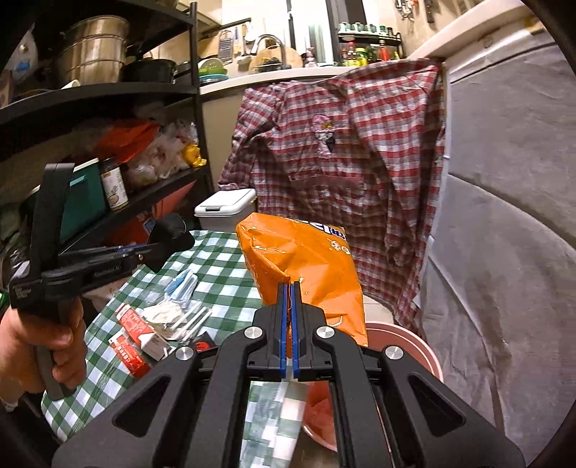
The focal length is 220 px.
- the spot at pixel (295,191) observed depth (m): 0.89
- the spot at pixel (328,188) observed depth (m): 0.74
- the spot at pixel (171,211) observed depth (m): 0.80
